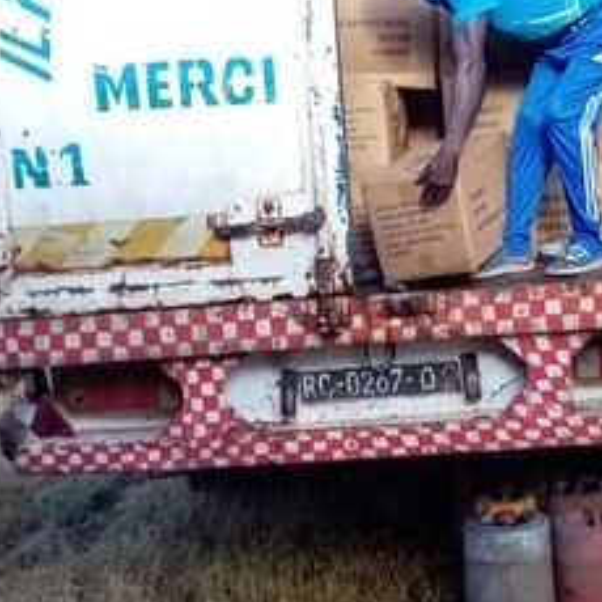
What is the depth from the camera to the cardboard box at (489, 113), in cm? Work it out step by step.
Edges: (442, 102), (520, 102)
True size parallel to the image plane ≈ 23.0 cm
Size in pixels = 520 - 442 = 78 px
Focal length ≈ 1320 px
Depth = focal length · true size / size in pixels = 1320 · 23.0 / 78 = 389.2 cm
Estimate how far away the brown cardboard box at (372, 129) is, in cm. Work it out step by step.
Edges: (354, 77), (361, 180)
True size parallel to the image plane ≈ 29.8 cm
Size in pixels = √((361 - 354)² + (180 - 77)²) = 103 px
Depth = focal length · true size / size in pixels = 1320 · 29.8 / 103 = 381.9 cm
